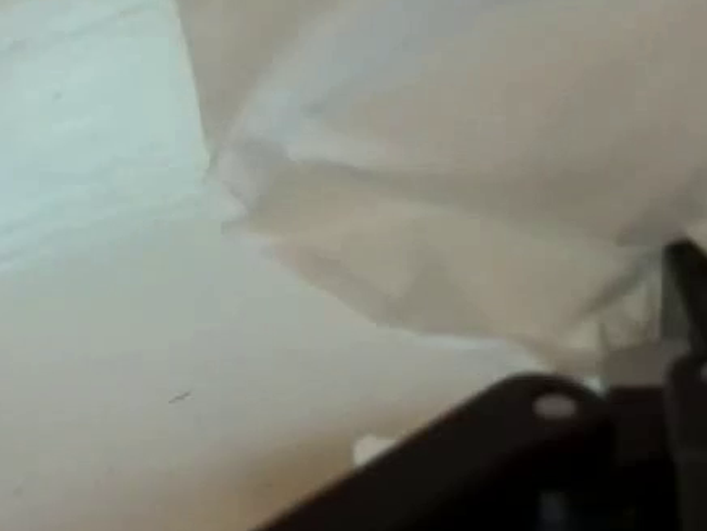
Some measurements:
I need to know: is the surface at (222, 259) nearer the camera than the paper towel at (605, 56) is? Answer yes or no.
no
How much more remote from the camera is the surface at (307, 395) than the surface at (592, 169) in cm?
16.4 centimeters
I'm trying to tell which is farther from the camera, the surface at (336, 470) or the surface at (83, 104).
the surface at (336, 470)
How far off is the surface at (109, 56) from the paper towel at (605, 56) in cm?
13.3 centimeters
So how far away from us is the surface at (527, 328) in this picture in cm?
17.2 centimeters
Camera distance of the surface at (109, 56) in cm?
25.9 centimeters
